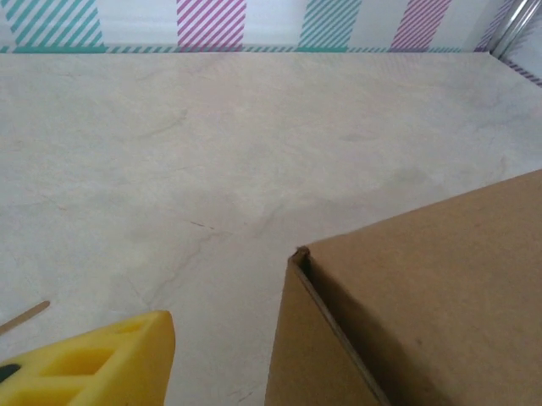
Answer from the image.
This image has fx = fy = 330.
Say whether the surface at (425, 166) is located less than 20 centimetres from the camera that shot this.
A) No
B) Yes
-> A
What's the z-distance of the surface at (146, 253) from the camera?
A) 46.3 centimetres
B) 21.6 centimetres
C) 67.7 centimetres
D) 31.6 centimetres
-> B
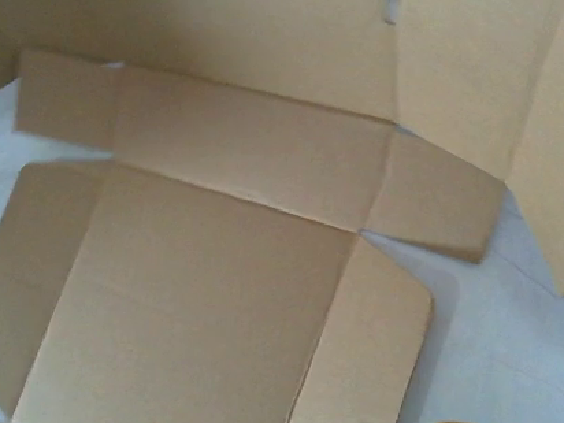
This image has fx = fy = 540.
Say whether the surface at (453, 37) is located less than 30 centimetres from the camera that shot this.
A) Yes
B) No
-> A
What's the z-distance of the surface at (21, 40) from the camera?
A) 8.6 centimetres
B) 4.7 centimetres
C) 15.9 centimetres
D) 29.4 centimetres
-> D
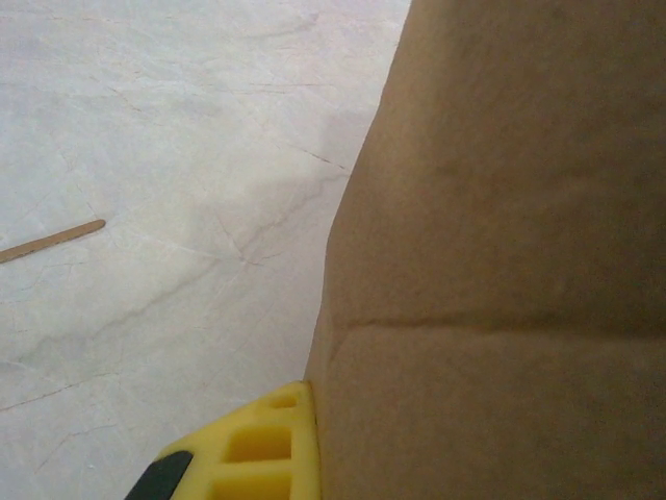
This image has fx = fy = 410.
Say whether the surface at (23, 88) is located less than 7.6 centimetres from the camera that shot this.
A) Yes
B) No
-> B
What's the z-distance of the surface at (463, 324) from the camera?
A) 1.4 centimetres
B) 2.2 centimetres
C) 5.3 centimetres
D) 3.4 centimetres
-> C
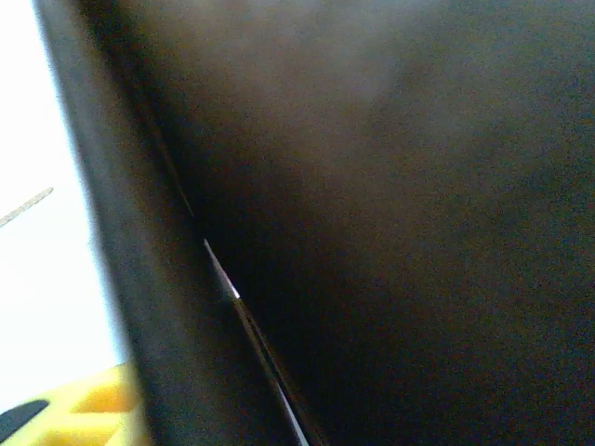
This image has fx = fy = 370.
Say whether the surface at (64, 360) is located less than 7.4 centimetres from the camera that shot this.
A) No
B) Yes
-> A
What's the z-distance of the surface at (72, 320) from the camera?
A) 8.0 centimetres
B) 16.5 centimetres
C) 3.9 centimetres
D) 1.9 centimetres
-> B
